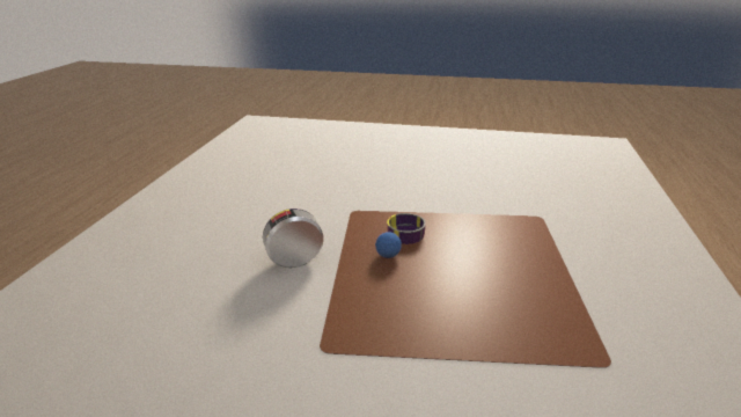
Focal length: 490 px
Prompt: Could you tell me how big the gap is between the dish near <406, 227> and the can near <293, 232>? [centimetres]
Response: 11.6 cm

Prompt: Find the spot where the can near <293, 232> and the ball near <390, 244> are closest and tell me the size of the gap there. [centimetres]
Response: 7.9 cm

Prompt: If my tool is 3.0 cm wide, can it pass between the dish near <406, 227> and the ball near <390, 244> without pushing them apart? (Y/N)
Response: N

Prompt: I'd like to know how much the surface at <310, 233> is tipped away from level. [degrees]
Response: 90°

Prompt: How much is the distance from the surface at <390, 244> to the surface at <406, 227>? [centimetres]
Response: 10.3 cm

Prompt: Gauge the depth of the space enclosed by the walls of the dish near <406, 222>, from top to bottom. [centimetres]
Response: 1.9 cm

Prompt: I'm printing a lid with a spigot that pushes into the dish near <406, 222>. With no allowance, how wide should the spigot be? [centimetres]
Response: 5.7 cm

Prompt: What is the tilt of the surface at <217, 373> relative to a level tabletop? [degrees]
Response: 0°

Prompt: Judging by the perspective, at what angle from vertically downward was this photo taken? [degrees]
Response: 62°

